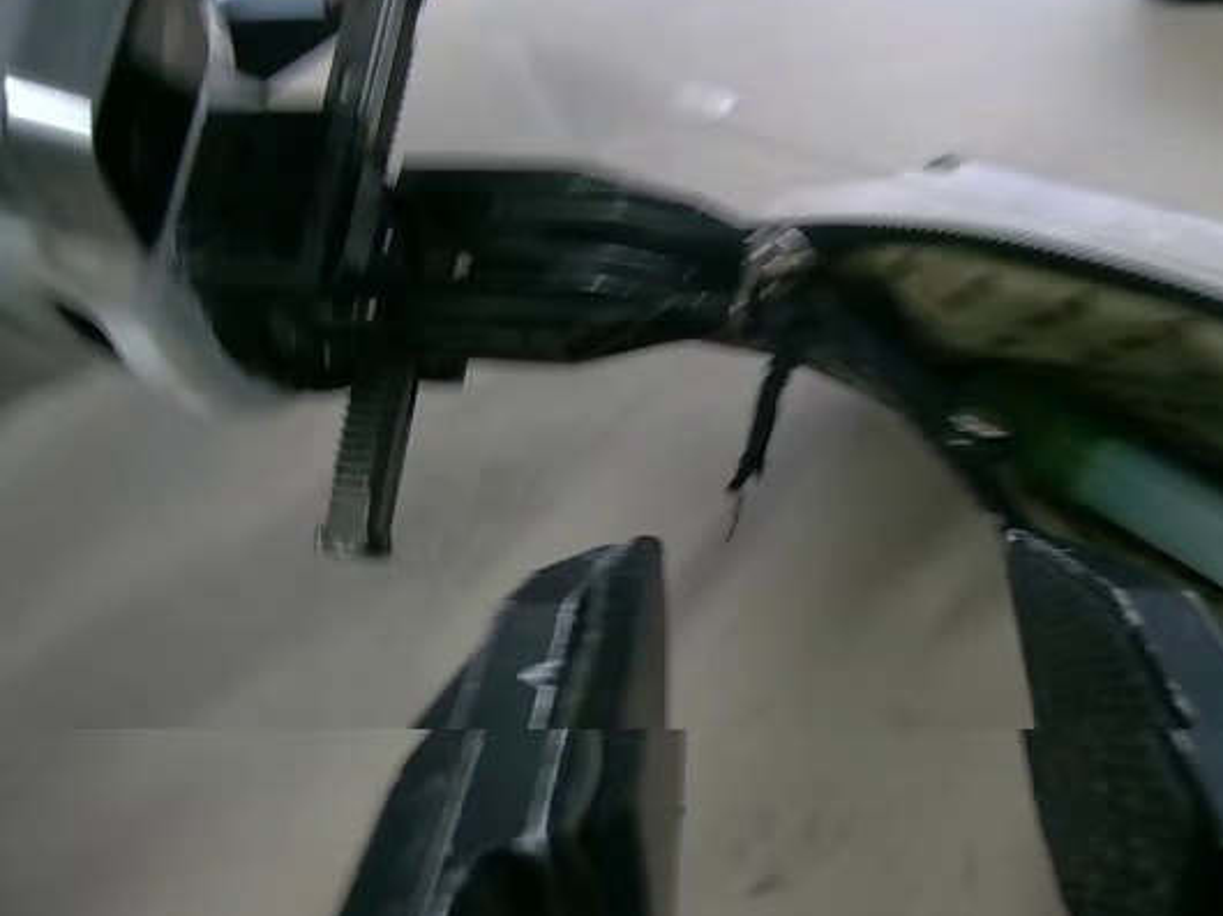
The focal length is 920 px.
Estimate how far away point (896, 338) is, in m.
0.163
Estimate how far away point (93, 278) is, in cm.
13.9
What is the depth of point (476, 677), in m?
0.069
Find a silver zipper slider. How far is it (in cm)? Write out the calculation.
Location: (781, 254)
Edge pixels: (733, 297), (799, 232)
Size in the image = √((799 − 733)² + (297 − 232)²) = 93 px
Physical size ≈ 1.6 cm
Depth = focal length × physical size / size in the image = 920 × 1.6 / 93 = 15.8 cm
